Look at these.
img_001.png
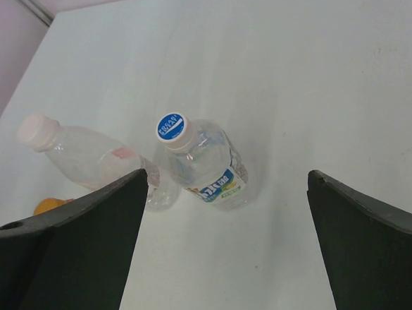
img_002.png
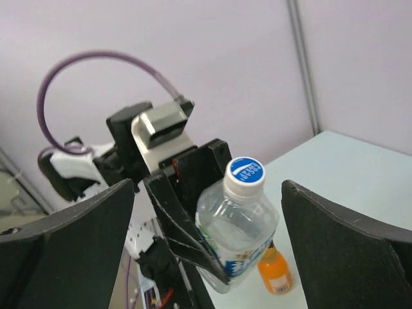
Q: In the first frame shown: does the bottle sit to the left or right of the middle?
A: left
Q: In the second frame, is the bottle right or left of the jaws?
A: right
